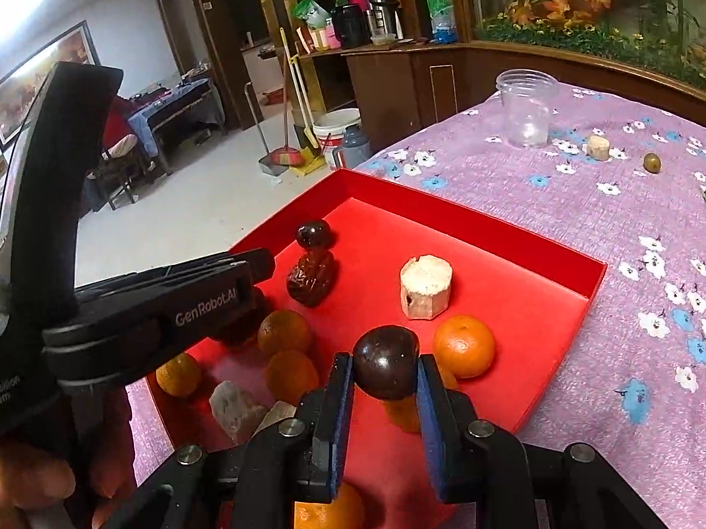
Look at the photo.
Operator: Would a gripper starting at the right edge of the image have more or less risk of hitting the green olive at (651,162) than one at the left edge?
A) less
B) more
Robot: B) more
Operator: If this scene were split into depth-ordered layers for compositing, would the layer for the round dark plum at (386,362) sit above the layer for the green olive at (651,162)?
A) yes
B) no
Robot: A) yes
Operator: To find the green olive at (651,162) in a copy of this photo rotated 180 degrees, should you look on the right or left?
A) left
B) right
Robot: A) left
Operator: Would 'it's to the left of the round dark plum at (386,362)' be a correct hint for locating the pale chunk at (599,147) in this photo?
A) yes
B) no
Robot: B) no
